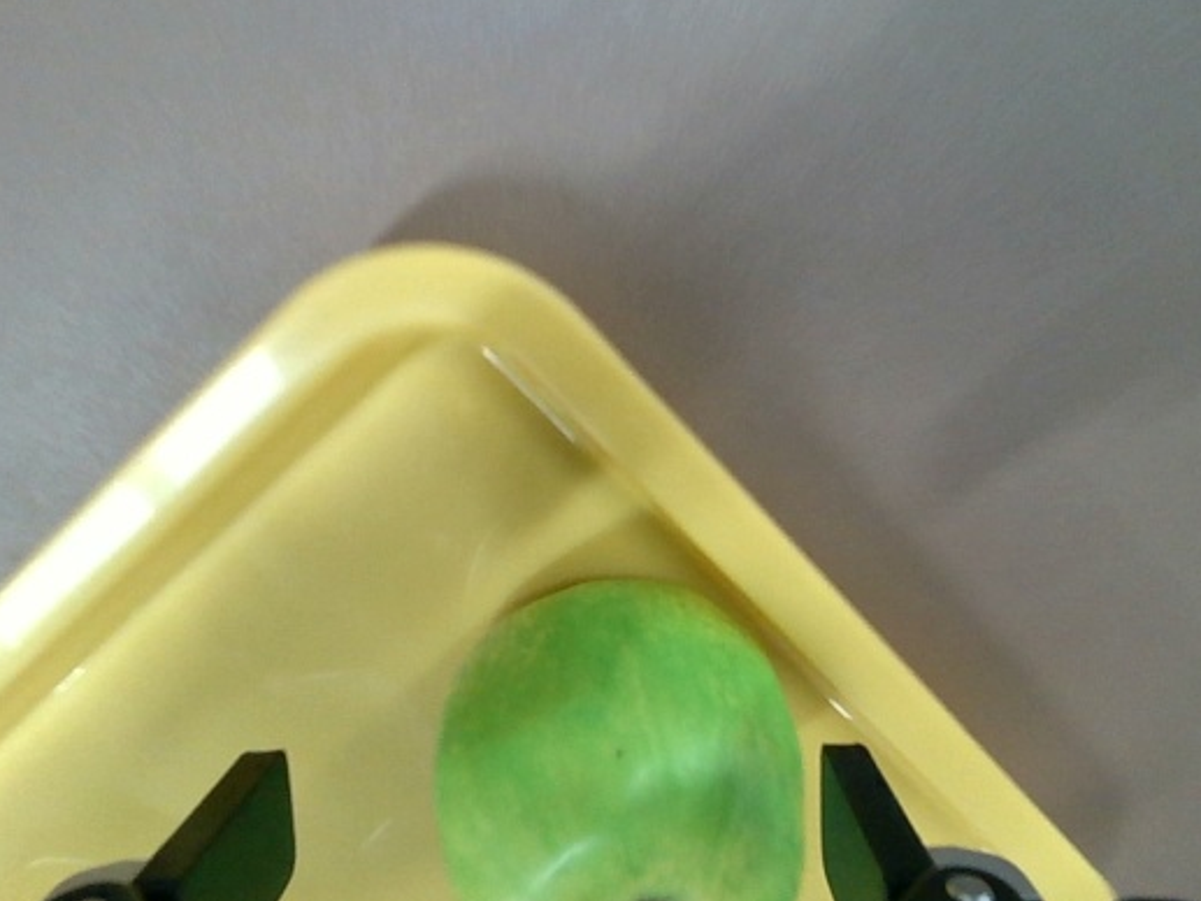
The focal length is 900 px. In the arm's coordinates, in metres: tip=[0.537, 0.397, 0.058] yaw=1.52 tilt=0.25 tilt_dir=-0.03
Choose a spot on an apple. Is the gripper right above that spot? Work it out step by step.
Apple: pixel (619, 758)
Where the gripper would land: (557, 765)
Offset right in the image ≈ 0.012 m
Offset up in the image ≈ 0.005 m
Image right, in the arm's axes = (cos(yaw), sin(yaw)) = (cos(1.52), sin(1.52)) = (0.051, 0.999)
Image up, in the arm's axes = (-sin(yaw), cos(yaw)) = (-0.999, 0.051)
Move = offset right · image right + offset up · image up = 0.012 · (0.051, 0.999) + 0.005 · (-0.999, 0.051) = (-0.004, 0.012) m
Target = tip + move = (0.537, 0.397) + (-0.004, 0.012) = (0.533, 0.409) m
Length of the move = √((-0.004)² + 0.012²) = 0.013 m
Lined up (within 0.02 m)? 0.013 < 0.02, so yes
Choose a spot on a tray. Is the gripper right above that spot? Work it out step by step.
Tray: pixel (428, 451)
Where the gripper would land: (557, 765)
Offset right in the image ≈ -0.029 m
Offset up in the image ≈ 0.041 m
Image right, in the arm's axes = (cos(yaw), sin(yaw)) = (cos(1.52), sin(1.52)) = (0.051, 0.999)
Image up, in the arm's axes = (-sin(yaw), cos(yaw)) = (-0.999, 0.051)
Move = offset right · image right + offset up · image up = -0.029 · (0.051, 0.999) + 0.041 · (-0.999, 0.051) = (-0.042, -0.027) m
Target = tip + move = (0.537, 0.397) + (-0.042, -0.027) = (0.495, 0.370) m
Length of the move = √((-0.042)² + (-0.027)²) = 0.050 m
Lined up (within 0.02 m)? 0.050 ≥ 0.02, so no
